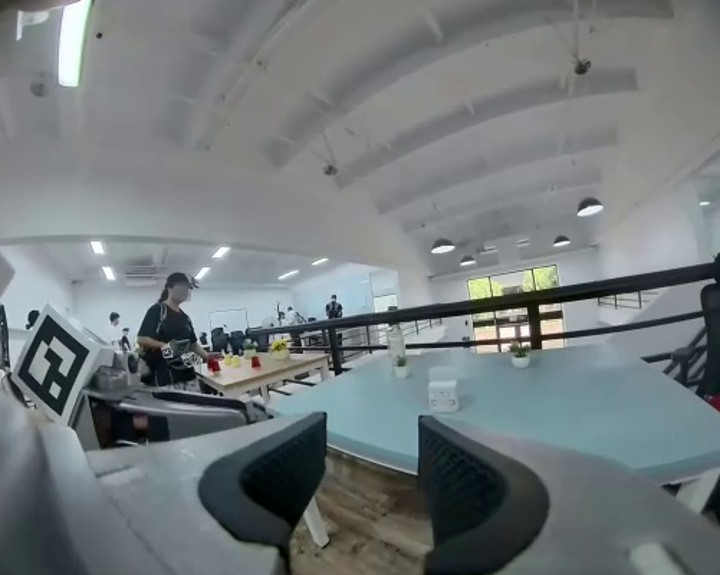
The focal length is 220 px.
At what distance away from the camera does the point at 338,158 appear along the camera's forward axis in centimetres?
368.3

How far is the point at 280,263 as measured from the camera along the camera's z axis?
6137 millimetres

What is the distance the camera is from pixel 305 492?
65mm

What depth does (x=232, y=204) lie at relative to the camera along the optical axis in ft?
9.772

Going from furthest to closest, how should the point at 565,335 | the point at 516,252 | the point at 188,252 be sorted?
the point at 516,252, the point at 188,252, the point at 565,335

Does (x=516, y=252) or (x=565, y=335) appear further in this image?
(x=516, y=252)

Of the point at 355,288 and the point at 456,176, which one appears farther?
the point at 355,288

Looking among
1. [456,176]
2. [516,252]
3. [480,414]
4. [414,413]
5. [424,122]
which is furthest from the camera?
[516,252]

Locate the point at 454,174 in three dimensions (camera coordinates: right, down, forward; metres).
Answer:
(2.016, -2.487, 4.264)

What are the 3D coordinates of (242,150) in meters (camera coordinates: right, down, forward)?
(-1.751, -2.074, 2.807)

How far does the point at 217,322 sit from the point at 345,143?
524.6 centimetres

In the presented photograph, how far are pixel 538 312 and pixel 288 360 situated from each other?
168.3cm

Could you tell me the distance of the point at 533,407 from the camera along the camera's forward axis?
37.6 cm

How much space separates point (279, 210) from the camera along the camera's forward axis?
11.750ft

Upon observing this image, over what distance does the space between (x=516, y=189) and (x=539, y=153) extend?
1154mm

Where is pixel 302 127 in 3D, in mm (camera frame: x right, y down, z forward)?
(-830, -2309, 2757)

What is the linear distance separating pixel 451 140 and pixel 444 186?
1199mm

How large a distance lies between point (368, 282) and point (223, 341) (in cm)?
406.1

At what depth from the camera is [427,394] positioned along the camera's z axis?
1.997 feet

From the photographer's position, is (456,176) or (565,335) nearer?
(565,335)

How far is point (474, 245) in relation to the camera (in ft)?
20.131

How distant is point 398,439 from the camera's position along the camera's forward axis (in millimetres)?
396

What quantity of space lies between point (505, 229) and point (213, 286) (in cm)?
821.3
